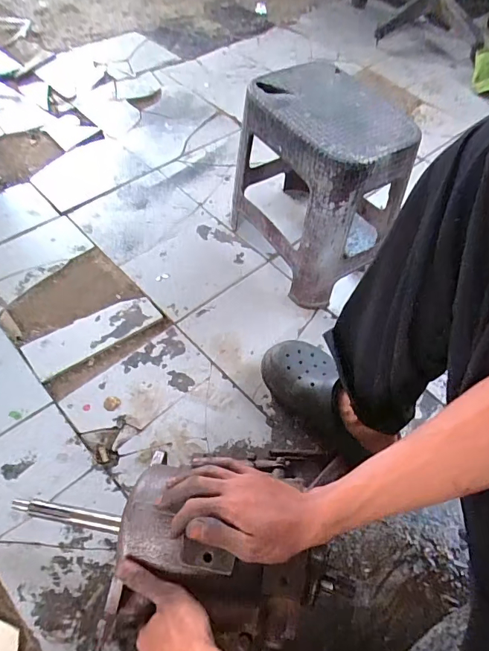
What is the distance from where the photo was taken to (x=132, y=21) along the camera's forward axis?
5.068 feet

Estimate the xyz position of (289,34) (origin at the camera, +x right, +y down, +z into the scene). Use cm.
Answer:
(15.9, -100.7, 159.9)

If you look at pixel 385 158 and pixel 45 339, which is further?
pixel 45 339

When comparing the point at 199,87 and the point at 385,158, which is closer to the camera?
the point at 385,158

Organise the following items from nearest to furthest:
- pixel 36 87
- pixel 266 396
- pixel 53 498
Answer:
pixel 53 498, pixel 266 396, pixel 36 87

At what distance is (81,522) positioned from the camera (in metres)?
0.555

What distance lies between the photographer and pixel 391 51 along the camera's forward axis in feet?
4.990

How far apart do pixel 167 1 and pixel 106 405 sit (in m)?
1.477

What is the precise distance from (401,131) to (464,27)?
1.306 m

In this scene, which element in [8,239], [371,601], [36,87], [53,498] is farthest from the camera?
[36,87]

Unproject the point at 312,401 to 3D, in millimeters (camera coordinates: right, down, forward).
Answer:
(111, 126, 706)

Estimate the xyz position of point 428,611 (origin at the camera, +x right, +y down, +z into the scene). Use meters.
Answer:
(0.257, 0.399, 0.573)

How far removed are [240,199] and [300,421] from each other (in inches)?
18.60

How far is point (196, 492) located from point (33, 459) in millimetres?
381

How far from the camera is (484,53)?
136.7cm

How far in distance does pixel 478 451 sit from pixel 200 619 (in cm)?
28.2

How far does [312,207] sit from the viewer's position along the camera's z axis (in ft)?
2.393

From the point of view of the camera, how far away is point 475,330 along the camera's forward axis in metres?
0.375

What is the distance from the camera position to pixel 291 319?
33.68 inches

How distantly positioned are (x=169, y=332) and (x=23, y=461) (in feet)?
1.057

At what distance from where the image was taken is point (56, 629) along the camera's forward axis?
0.542 m

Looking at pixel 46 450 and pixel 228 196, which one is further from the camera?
pixel 228 196

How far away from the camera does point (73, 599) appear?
0.564 meters
